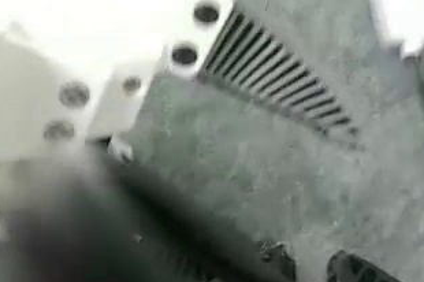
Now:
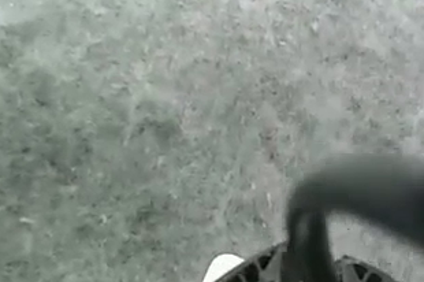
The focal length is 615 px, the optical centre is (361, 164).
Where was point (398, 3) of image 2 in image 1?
[394, 143]
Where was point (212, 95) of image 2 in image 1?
[274, 168]
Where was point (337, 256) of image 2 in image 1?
[305, 274]
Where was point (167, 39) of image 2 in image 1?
[262, 130]
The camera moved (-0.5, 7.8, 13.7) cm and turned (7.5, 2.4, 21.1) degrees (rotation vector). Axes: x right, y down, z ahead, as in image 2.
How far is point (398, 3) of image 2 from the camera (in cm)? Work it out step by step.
Same point in image 1: (394, 143)
Lens distortion: small
Without the rotation = (394, 143) rotated by (-7.5, -2.4, -21.1) degrees = (374, 216)
Shift in y = 216 − 3 = 213 px
Pixels from centre = 216 − 164 = 52 px
Depth = (focal length × move down − pixels from centre × move ahead) / shift = (615 × 7.8 − 52 × 13.7) / 213 = (4797 − 712.4) / 213 = 4084.6 / 213 = 19.2 cm
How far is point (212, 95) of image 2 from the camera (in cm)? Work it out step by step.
Same point in image 1: (274, 168)
Lens distortion: small
Without the rotation = (274, 168) rotated by (-7.5, -2.4, -21.1) degrees = (269, 284)
Shift in y = 284 − 95 = 189 px
Pixels from centre = 284 − 164 = 120 px
Depth = (focal length × move down − pixels from centre × move ahead) / shift = (615 × 7.8 − 120 × 13.7) / 189 = (4797 − 1644) / 189 = 3153 / 189 = 16.7 cm
